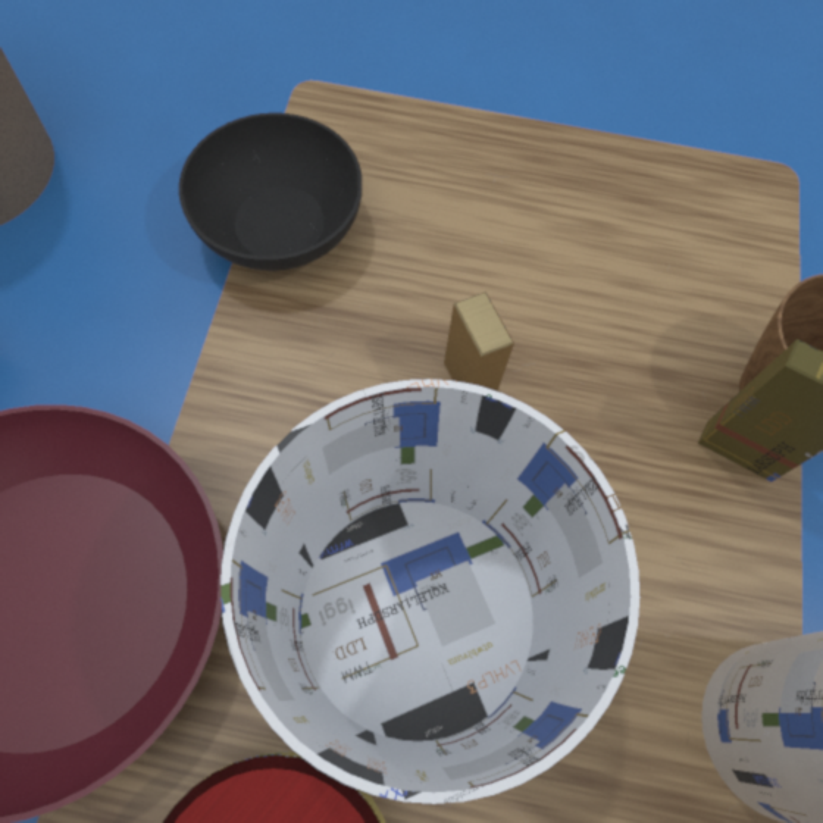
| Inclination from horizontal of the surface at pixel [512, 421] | 87° |
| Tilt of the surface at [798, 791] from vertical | 0° |
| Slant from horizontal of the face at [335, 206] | 43° |
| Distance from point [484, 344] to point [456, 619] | 4.4 inches |
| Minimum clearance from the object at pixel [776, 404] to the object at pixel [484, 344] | 3.7 inches |
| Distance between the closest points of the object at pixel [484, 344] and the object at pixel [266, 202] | 2.8 inches |
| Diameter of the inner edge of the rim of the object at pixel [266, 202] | 3.2 inches |
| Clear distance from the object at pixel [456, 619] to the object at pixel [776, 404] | 3.6 inches |
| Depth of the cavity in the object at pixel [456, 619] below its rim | 4.0 inches |
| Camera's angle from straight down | 23° |
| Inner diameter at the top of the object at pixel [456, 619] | 4.4 inches |
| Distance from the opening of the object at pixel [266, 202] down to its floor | 1.2 inches |
